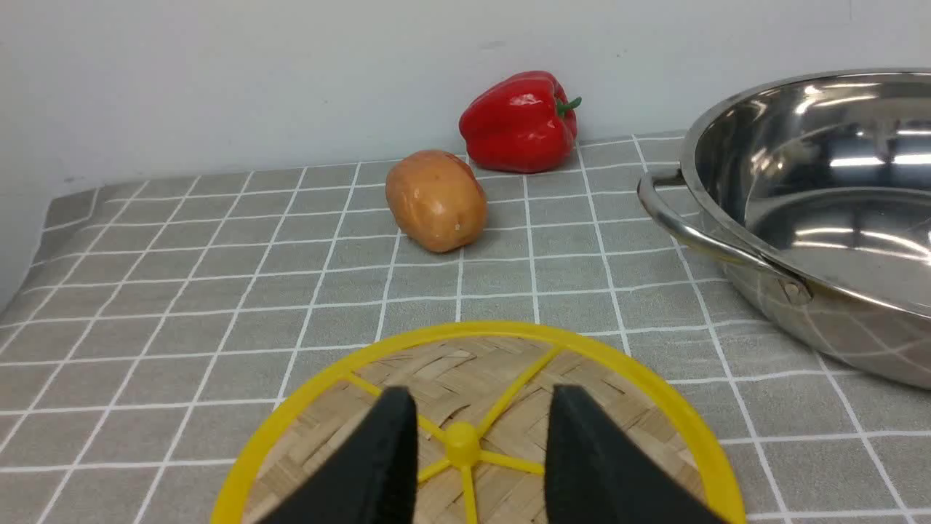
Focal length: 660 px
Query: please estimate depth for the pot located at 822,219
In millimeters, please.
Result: 426 mm
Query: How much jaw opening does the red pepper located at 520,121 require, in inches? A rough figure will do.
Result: 4 in
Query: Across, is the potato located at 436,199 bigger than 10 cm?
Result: No
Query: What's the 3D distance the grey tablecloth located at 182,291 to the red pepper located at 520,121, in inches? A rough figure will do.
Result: 11 in
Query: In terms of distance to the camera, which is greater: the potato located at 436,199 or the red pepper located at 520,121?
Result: The red pepper
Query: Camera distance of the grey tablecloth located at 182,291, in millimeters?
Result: 443 mm
